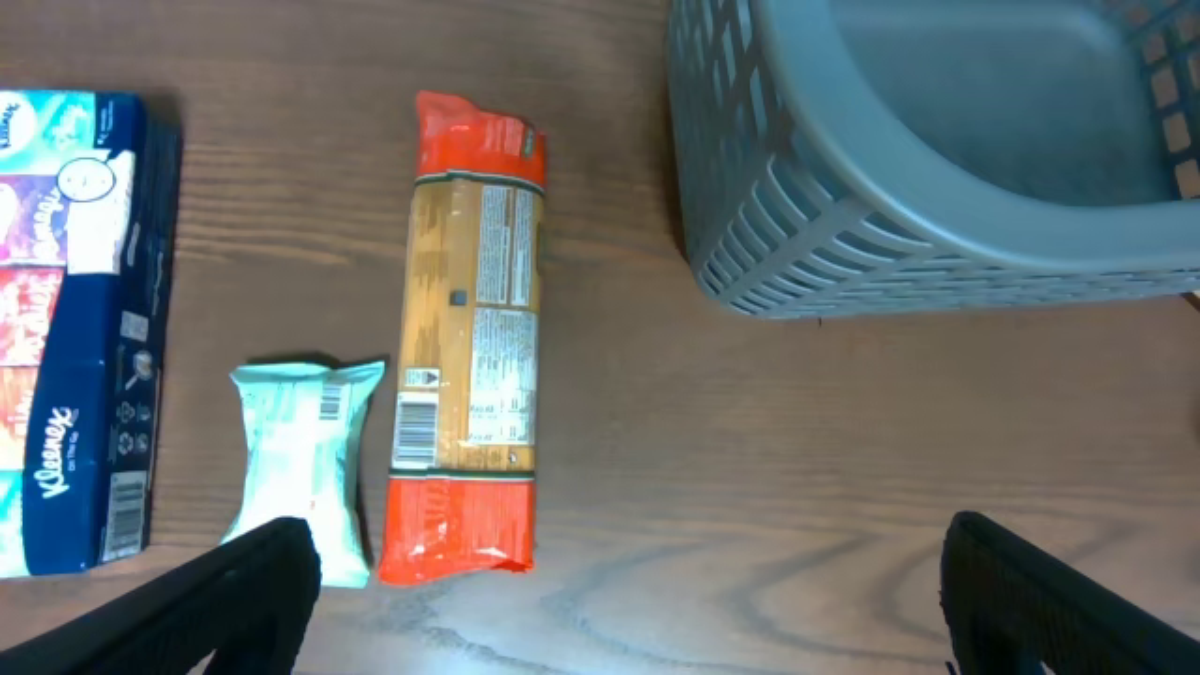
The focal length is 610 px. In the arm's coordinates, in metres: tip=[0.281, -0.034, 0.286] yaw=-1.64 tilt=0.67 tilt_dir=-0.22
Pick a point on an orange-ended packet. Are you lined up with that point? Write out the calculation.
Orange-ended packet: at (460, 486)
Where the gripper would land, going straight down: (544, 488)
Error right in the picture ≈ -0.049 m
Error up in the picture ≈ 0.001 m
Picture right, in the arm's axes = (cos(yaw), sin(yaw)) = (cos(-1.64), sin(-1.64)) = (-0.069, -0.998)
Picture up, in the arm's axes = (-sin(yaw), cos(yaw)) = (0.998, -0.069)
Move = error right × picture right + error up × picture up = -0.049 × (-0.069, -0.998) + 0.001 × (0.998, -0.069) = (0.004, 0.049) m
New position = tip + move = (0.281, -0.034) + (0.004, 0.049) = (0.285, 0.015) m
Distance to move = √(0.004² + 0.049²) = 0.049 m
Lined up (within 0.02 m)? 0.049 ≥ 0.02, so no
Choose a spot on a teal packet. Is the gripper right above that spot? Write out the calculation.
Teal packet: at (306, 400)
Where the gripper would land, going straight down: (544, 488)
Error right in the picture ≈ -0.137 m
Error up in the picture ≈ 0.048 m
Picture right, in the arm's axes = (cos(yaw), sin(yaw)) = (cos(-1.64), sin(-1.64)) = (-0.069, -0.998)
Picture up, in the arm's axes = (-sin(yaw), cos(yaw)) = (0.998, -0.069)
Move = error right × picture right + error up × picture up = -0.137 × (-0.069, -0.998) + 0.048 × (0.998, -0.069) = (0.057, 0.133) m
New position = tip + move = (0.281, -0.034) + (0.057, 0.133) = (0.338, 0.099) m
Distance to move = √(0.057² + 0.133²) = 0.145 m
Lined up (within 0.02 m)? 0.145 ≥ 0.02, so no
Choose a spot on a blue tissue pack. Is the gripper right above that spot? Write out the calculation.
Blue tissue pack: at (89, 152)
Where the gripper would land, going straight down: (544, 488)
Error right in the picture ≈ -0.261 m
Error up in the picture ≈ 0.179 m
Picture right, in the arm's axes = (cos(yaw), sin(yaw)) = (cos(-1.64), sin(-1.64)) = (-0.069, -0.998)
Picture up, in the arm's axes = (-sin(yaw), cos(yaw)) = (0.998, -0.069)
Move = error right × picture right + error up × picture up = -0.261 × (-0.069, -0.998) + 0.179 × (0.998, -0.069) = (0.197, 0.248) m
New position = tip + move = (0.281, -0.034) + (0.197, 0.248) = (0.478, 0.214) m
Distance to move = √(0.197² + 0.248²) = 0.317 m
Lined up (within 0.02 m)? 0.317 ≥ 0.02, so no
